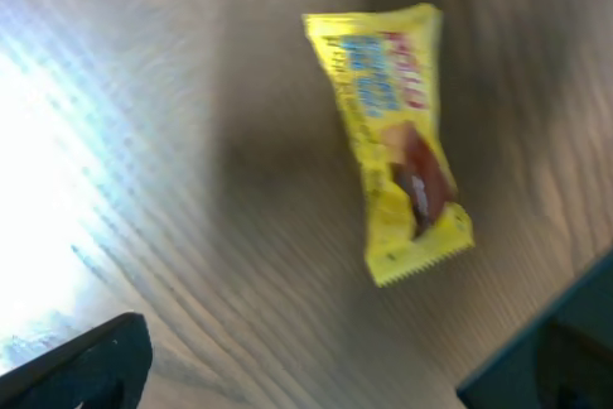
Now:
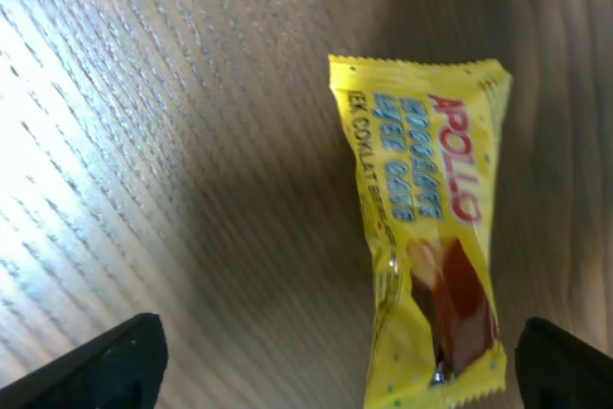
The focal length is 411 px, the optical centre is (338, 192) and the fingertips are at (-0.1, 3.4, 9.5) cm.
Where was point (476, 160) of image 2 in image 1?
[419, 69]
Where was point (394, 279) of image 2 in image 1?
[377, 175]
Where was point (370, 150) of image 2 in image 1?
[344, 73]
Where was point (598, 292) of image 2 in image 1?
[550, 185]
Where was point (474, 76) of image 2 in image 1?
[411, 15]
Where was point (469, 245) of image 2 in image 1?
[421, 124]
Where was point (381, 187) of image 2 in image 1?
[355, 97]
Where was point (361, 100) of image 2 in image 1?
[334, 40]
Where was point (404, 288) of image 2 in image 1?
[385, 178]
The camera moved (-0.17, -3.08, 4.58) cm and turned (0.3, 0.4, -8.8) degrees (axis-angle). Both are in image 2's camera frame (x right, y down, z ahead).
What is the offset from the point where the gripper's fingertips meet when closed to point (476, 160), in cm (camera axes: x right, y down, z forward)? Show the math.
Match in image 1: (419, 69)
Lens distortion: small
With the camera's turn undone = (419, 69) rotated by (-0.3, -0.4, 8.8) degrees = (434, 85)
Shift in y = 85 - 160 = -75 px
Pixels from centre = 85 - 192 = -107 px
Depth = (focal length * move down - pixels from centre * move ahead) / shift = (411 * (-3.08) - (-107) * 4.58) / (-75) = (-1265.88 - (-490.06)) / (-75) = -775.82 / (-75) = 10.3 cm
Right of the camera = (x - centre x) * depth / focal length = (476 - 338) * 10.3 / 411 = 3.5 cm
Down from the camera = (y - centre y) * depth / focal length = (160 - 192) * 10.3 / 411 = -0.8 cm
From the fingertips = (right, down, depth) - fingertips = (3.5, -0.8, 10.3) - (-0.1, 3.4, 9.5) = (3.6, -4.2, 0.8) cm
Between the fingers? no
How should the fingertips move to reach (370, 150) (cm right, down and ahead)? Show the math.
Match in image 1: (344, 73)
Lens distortion: small
With the camera's turn undone = (344, 73) rotated by (-0.3, -0.4, 8.8) degrees = (359, 77)
Shift in y = 77 - 150 = -73 px
Pixels from centre = 77 - 192 = -115 px
Depth = (focal length * move down - pixels from centre * move ahead) / shift = (411 * (-3.08) - (-115) * 4.58) / (-73) = (-1265.88 - (-526.7)) / (-73) = -739.18 / (-73) = 10.1 cm
Right of the camera = (x - centre x) * depth / focal length = (370 - 338) * 10.1 / 411 = 0.8 cm
Down from the camera = (y - centre y) * depth / focal length = (150 - 192) * 10.1 / 411 = -1.0 cm
From the fingertips = (right, down, depth) - fingertips = (0.8, -1.0, 10.1) - (-0.1, 3.4, 9.5) = (0.9, -4.4, 0.6) cm
Between the fingers? no
